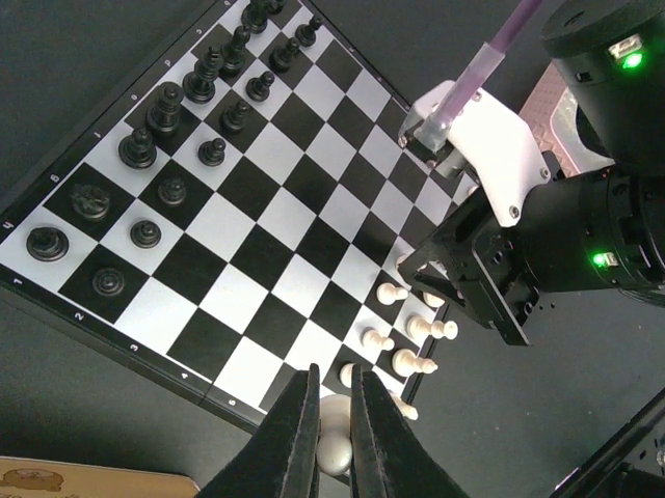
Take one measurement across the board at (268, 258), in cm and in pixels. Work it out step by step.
Real size ≈ 27.8 cm
Endpoints: (115, 103), (409, 401)
Size in the image = √((409 − 115)² + (401 − 103)²) = 419 px
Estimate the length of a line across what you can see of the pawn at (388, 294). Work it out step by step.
Real size ≈ 2.0 cm
Endpoints: (377, 290), (402, 299)
Size in the image = √((402 − 377)² + (299 − 290)²) = 27 px
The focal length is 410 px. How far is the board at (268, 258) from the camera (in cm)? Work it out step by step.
Distance = focal length × real size ÷ size in the image = 410 × 27.8 ÷ 419 = 27.2 cm
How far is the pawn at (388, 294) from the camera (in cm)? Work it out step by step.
Distance = focal length × real size ÷ size in the image = 410 × 2.0 ÷ 27 = 30.4 cm
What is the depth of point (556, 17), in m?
0.14
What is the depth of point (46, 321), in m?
0.20
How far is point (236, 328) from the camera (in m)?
0.25
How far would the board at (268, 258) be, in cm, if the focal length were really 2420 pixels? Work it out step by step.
Distance = focal length × real size ÷ size in the image = 2420 × 27.8 ÷ 419 = 160.6 cm
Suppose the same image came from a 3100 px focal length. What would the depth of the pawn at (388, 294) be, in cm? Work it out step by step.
Distance = focal length × real size ÷ size in the image = 3100 × 2.0 ÷ 27 = 229.6 cm
